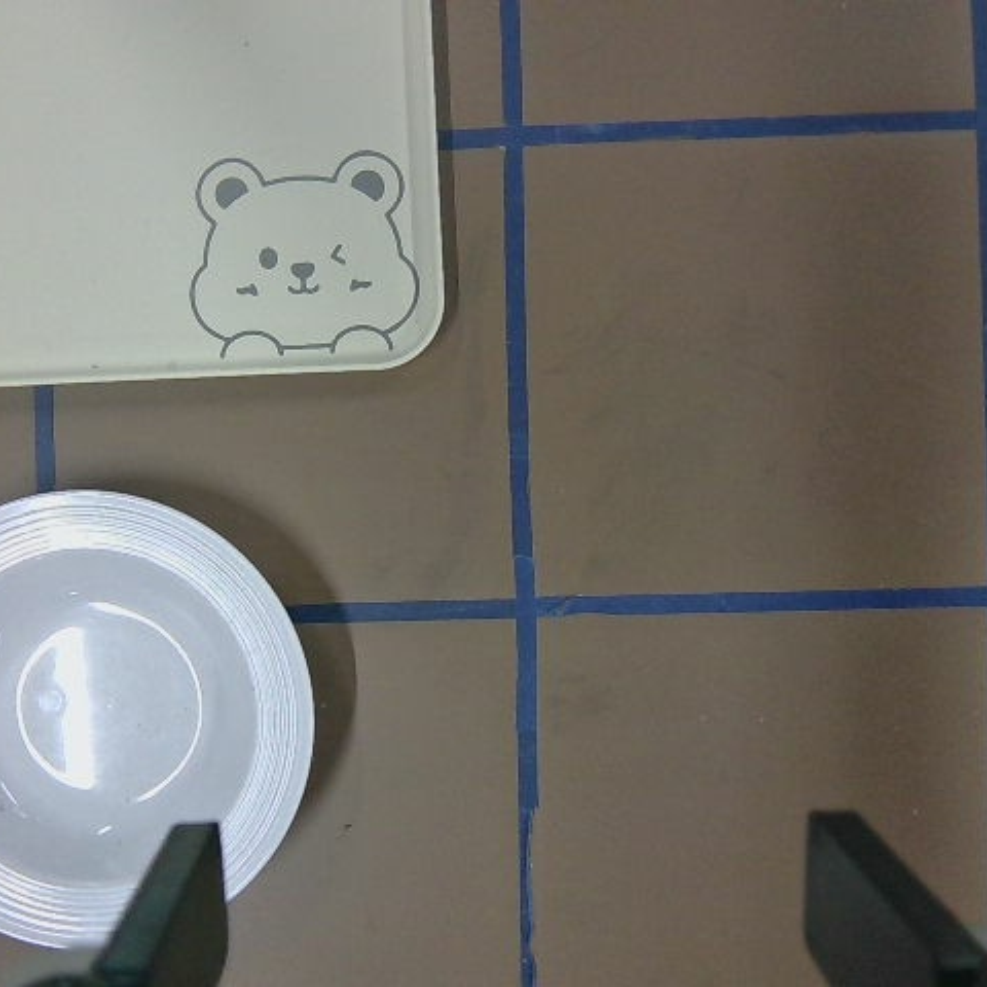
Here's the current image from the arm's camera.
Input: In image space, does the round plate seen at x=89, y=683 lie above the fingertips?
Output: Yes.
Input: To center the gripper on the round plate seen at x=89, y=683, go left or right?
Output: left
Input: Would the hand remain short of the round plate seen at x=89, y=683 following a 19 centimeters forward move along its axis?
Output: Yes.
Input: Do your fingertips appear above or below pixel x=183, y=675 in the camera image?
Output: Below.
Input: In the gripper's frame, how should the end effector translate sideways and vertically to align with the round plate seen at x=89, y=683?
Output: Left by 19.0 centimeters, then down by 7.4 centimeters.
